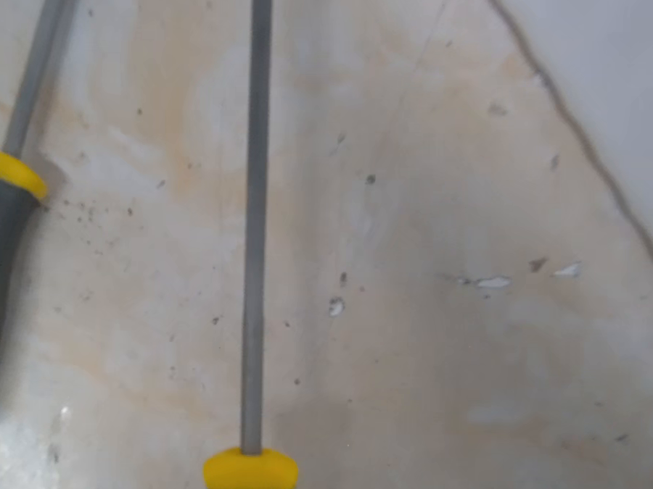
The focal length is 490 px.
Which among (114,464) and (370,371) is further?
(370,371)

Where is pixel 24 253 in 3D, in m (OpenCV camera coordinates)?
(-0.069, 0.002, 0.103)

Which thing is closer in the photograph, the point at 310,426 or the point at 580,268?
the point at 310,426

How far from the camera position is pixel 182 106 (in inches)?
4.67

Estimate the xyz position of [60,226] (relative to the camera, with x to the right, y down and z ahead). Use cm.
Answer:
(-6.1, -0.4, 10.7)

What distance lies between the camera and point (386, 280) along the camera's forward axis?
0.127 metres

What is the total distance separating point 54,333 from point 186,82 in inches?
2.50

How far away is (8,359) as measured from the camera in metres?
0.099

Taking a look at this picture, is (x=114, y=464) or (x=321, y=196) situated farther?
(x=321, y=196)

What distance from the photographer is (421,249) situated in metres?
0.131

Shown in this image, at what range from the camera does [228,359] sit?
11.3 cm

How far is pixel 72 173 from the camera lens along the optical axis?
109 mm

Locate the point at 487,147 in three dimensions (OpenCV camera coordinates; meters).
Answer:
(0.040, -0.022, 0.139)

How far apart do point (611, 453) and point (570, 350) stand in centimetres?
2.9

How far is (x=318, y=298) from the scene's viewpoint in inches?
4.78

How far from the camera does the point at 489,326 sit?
133 mm

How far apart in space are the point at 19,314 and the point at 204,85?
2.61 inches

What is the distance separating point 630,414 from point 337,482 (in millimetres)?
83

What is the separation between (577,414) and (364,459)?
0.060 metres

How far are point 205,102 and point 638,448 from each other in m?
0.142

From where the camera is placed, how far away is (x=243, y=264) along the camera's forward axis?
4.61 inches
